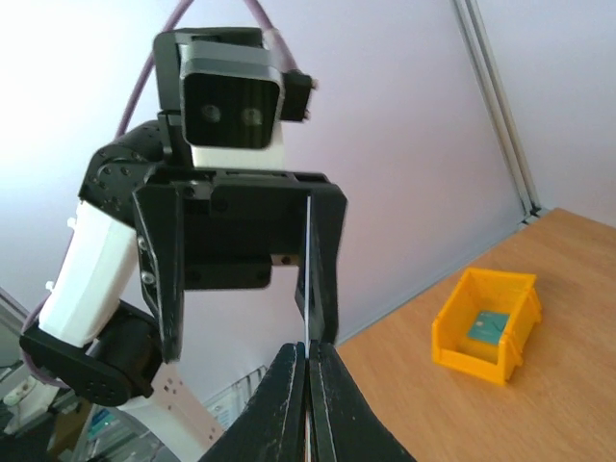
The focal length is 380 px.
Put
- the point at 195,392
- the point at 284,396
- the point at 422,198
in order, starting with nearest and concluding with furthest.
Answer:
1. the point at 284,396
2. the point at 422,198
3. the point at 195,392

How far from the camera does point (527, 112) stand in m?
0.726

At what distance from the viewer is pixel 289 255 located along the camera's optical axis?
8.50 inches

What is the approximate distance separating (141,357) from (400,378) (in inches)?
17.90

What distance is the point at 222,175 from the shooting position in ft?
0.632

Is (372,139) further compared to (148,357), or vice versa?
(372,139)

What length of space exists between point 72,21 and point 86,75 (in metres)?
0.077

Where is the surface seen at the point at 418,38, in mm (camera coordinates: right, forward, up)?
(211, 701, 355)

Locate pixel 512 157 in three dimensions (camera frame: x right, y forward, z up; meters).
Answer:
(0.451, 0.817, 0.154)

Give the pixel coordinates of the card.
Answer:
(307, 274)

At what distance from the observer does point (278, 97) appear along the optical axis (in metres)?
0.164

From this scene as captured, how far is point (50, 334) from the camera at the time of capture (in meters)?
0.366

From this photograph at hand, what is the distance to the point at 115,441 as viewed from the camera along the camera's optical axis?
3.118 feet

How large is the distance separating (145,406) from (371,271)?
1.812 ft

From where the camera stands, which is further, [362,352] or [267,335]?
[267,335]

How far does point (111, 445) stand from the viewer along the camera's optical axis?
3.120ft

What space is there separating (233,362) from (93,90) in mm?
620

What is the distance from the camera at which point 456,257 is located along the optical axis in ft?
2.928
